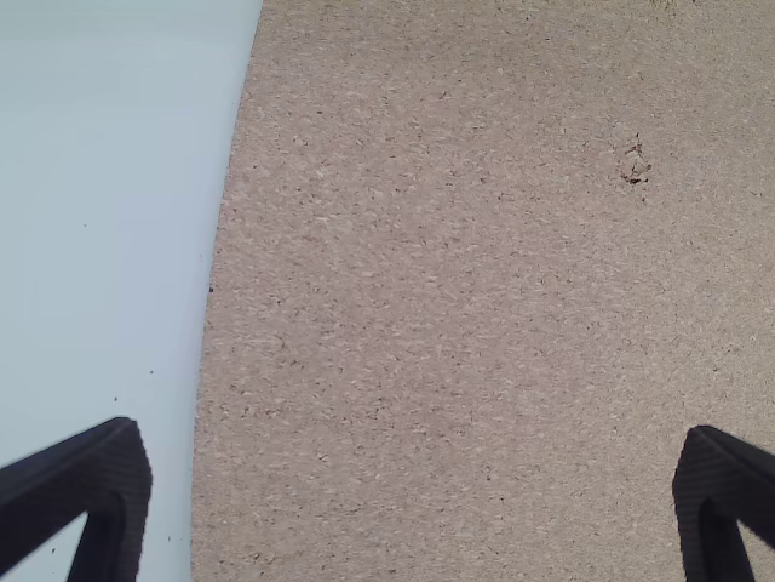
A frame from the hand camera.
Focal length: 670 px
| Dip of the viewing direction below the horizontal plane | 85° |
